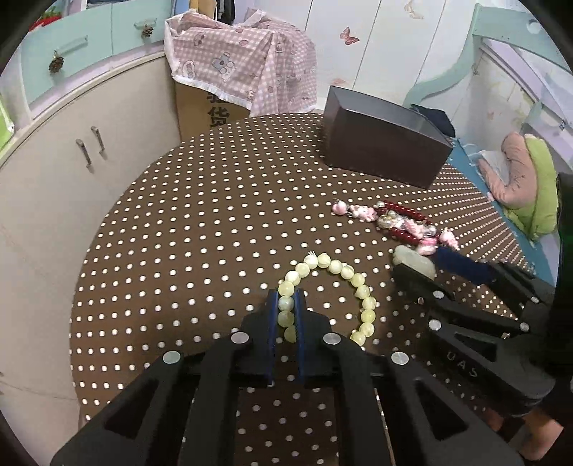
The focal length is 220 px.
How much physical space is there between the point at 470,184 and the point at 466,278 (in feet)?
0.880

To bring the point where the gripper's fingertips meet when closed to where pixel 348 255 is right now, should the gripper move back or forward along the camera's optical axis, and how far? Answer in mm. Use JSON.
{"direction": "forward", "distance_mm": 33}

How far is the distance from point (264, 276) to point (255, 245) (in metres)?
0.026

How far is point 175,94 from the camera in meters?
0.743

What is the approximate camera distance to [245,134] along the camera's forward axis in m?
0.247

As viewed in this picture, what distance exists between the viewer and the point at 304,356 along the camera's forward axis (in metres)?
0.068

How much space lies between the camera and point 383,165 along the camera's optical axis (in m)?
0.218

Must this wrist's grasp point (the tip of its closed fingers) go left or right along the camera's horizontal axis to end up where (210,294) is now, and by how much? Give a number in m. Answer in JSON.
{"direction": "left", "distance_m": 0.048}

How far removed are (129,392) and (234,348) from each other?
0.128ft

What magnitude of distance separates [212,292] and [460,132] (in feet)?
6.465

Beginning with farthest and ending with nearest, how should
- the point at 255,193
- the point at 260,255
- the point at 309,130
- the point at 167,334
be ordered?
1. the point at 309,130
2. the point at 255,193
3. the point at 260,255
4. the point at 167,334

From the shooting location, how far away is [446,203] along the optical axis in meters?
0.232

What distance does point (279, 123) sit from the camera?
27.6 centimetres

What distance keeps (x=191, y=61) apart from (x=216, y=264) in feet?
2.966

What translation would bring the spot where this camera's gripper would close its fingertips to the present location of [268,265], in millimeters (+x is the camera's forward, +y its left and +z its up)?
(19, 13, 18)

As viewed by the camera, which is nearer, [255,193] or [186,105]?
[255,193]

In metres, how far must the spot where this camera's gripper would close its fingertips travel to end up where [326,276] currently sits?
0.035

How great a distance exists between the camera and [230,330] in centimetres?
12.0

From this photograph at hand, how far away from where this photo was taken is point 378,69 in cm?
104.7

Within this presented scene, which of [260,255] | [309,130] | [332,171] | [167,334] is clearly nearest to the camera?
[167,334]

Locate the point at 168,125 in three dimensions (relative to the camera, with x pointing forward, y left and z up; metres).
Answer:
(0.807, 0.542, 0.526)

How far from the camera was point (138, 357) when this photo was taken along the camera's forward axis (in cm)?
9.8

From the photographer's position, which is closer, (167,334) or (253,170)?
(167,334)

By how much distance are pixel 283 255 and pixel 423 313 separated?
0.119 meters

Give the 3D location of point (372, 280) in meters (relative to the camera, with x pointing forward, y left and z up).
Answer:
(0.153, -0.062, -0.029)

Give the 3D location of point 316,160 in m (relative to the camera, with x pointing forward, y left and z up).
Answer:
(0.230, -0.032, 0.087)

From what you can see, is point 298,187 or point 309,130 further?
point 309,130
